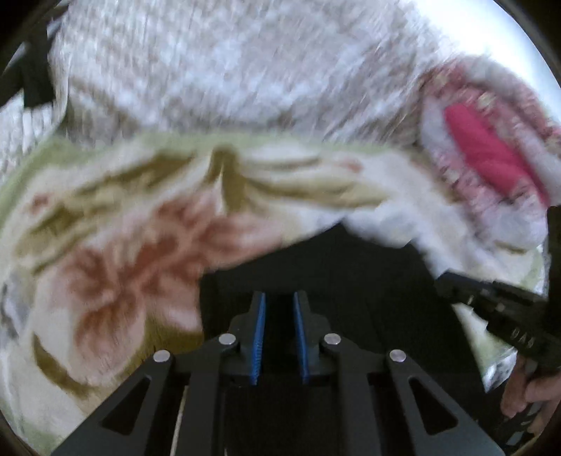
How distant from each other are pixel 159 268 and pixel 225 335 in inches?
4.43

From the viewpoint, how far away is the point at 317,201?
253 mm

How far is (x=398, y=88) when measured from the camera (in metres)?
0.353

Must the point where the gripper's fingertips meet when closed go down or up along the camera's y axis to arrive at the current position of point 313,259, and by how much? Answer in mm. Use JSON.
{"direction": "up", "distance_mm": 21}

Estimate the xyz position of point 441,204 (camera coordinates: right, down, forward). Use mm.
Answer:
(273, -61, 279)

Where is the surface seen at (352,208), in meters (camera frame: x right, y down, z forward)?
(0.092, -0.039, 0.251)

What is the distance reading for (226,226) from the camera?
0.682 feet

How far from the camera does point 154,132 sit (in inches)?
11.36

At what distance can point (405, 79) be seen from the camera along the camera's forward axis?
1.095 ft

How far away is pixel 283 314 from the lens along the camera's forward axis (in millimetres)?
126

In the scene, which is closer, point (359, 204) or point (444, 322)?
point (444, 322)

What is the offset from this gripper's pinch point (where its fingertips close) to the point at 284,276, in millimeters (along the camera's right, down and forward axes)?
(5, -10, 14)

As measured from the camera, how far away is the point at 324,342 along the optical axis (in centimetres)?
7.5

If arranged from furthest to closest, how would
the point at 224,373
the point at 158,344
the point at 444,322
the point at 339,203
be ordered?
1. the point at 339,203
2. the point at 444,322
3. the point at 158,344
4. the point at 224,373

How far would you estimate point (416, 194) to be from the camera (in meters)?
0.301

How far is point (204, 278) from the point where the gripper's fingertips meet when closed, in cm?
5.7

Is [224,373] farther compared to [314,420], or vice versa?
[314,420]

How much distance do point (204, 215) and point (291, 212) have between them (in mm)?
94

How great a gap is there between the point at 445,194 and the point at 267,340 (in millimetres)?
448

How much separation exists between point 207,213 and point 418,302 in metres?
0.221

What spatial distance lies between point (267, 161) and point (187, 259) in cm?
19.0

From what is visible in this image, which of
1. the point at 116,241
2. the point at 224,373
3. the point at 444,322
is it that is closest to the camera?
the point at 224,373

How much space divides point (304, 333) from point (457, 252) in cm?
29.2

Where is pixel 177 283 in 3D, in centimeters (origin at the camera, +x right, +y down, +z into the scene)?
(-7.7, 3.3, 15.2)

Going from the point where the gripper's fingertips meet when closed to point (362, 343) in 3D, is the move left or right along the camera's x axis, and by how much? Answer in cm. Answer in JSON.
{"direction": "right", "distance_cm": 6.0}

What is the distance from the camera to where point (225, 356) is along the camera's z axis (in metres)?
0.069
